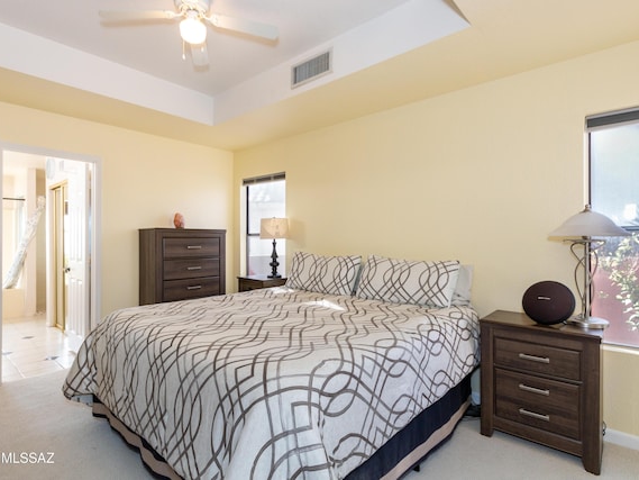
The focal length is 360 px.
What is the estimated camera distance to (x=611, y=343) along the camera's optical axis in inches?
92.0

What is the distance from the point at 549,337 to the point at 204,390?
75.5 inches

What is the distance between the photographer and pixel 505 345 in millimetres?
2261

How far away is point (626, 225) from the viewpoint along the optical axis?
2.31 metres

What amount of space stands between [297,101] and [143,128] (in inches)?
73.4

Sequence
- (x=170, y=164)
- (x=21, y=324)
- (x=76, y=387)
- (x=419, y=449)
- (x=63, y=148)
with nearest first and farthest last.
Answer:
(x=419, y=449)
(x=76, y=387)
(x=63, y=148)
(x=170, y=164)
(x=21, y=324)

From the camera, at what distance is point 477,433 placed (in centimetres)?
233

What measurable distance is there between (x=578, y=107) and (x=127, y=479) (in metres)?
3.48

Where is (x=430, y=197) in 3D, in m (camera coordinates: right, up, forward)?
(0.95, 0.36, 3.07)

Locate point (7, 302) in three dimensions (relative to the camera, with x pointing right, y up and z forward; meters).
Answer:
(-4.89, -0.99, 5.57)

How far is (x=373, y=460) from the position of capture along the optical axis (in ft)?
5.12

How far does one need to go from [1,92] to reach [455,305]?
395 cm

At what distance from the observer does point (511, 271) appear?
2643 millimetres

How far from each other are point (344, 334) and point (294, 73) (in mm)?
2169

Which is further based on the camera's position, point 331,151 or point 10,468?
point 331,151

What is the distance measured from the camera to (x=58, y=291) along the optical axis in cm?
504

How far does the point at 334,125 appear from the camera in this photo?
12.2ft

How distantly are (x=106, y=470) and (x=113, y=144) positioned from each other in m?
3.10

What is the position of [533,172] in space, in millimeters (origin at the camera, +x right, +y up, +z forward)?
(1519, 478, 2560)

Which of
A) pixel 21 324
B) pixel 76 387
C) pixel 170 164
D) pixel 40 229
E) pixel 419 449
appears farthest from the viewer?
pixel 40 229

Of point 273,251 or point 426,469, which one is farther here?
point 273,251

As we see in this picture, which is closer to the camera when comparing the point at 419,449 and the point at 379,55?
the point at 419,449

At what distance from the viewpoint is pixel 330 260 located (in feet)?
11.0
